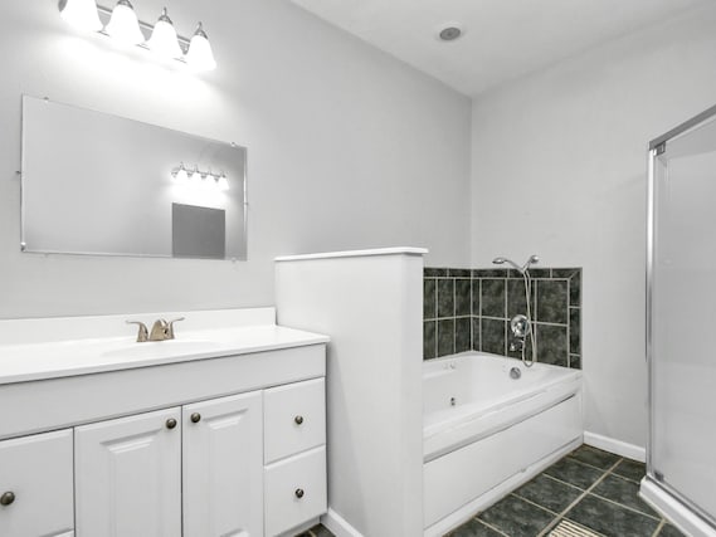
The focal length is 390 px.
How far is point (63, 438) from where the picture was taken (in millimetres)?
1041

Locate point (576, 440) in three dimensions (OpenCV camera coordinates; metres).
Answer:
(1.34, 1.05, 2.35)

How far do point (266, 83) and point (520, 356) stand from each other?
2.35 metres

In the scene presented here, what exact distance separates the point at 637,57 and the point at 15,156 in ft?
10.1

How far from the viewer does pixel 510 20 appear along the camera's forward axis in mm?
2175

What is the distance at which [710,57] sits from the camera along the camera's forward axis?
1.99 m

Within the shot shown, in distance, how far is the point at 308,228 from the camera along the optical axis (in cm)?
212

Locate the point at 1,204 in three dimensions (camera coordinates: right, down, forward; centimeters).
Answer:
(-124, -22, 136)

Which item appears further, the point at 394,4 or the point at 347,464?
the point at 394,4

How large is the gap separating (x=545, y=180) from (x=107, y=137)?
2.53m

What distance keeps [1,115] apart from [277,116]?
1.08 meters

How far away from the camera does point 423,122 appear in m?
2.75

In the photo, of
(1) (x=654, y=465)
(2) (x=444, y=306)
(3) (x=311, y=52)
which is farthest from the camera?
(2) (x=444, y=306)

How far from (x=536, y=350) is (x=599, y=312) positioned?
1.53 ft

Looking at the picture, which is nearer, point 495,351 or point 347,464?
point 347,464

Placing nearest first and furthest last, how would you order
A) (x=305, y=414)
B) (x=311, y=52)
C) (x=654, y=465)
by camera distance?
(x=305, y=414) → (x=654, y=465) → (x=311, y=52)

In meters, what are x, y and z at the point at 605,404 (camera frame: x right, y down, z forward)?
(1.51, 0.83, 2.34)

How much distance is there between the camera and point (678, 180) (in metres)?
1.76

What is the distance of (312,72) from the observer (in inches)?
84.9

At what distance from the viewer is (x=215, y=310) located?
5.89 ft

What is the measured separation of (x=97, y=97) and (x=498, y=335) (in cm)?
269

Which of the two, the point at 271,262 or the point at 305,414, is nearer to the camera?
the point at 305,414

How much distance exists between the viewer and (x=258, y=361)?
1.38 meters
